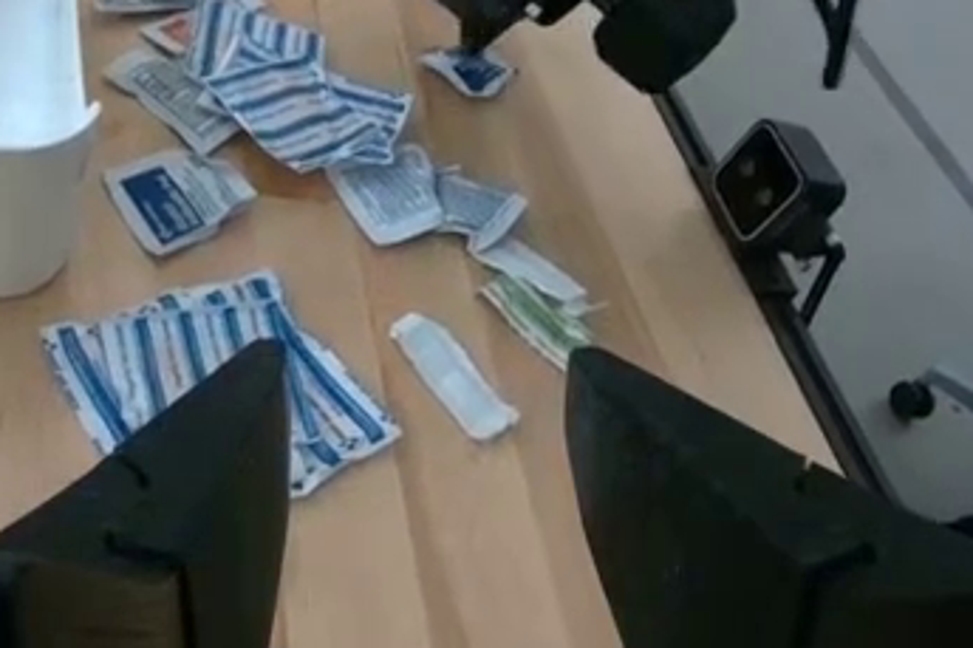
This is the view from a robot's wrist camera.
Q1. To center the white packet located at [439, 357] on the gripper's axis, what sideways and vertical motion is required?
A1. It's 0.021 metres to the right and 0.110 metres down in the gripper's frame.

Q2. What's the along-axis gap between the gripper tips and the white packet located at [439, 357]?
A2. Around 0.210 metres to go.

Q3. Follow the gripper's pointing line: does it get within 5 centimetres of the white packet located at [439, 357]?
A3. no

